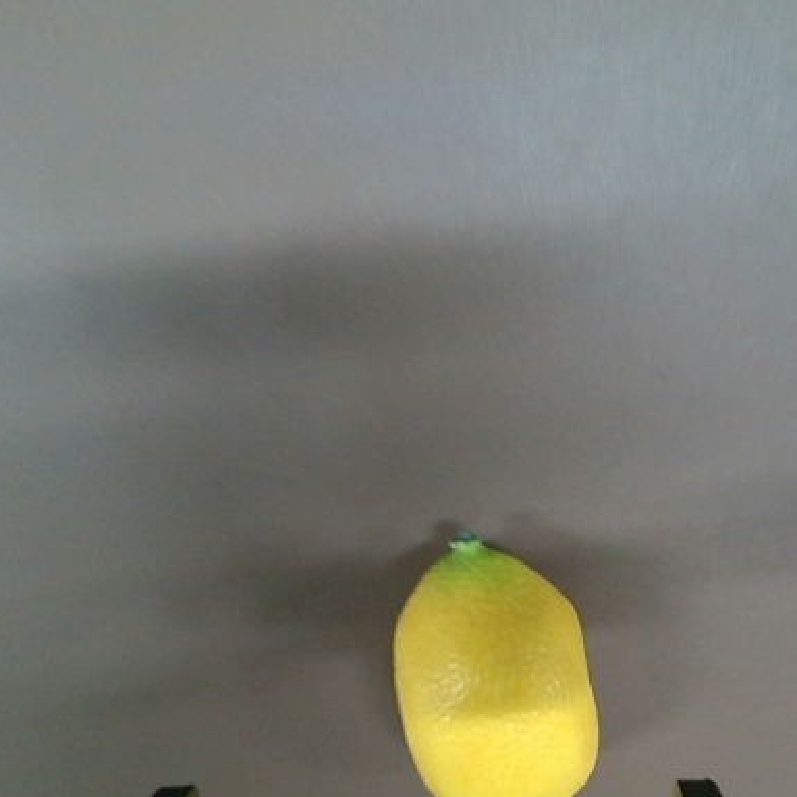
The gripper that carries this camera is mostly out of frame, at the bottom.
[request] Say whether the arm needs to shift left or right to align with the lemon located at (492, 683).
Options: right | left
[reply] right
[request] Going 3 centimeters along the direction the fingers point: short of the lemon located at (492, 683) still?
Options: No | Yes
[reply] Yes
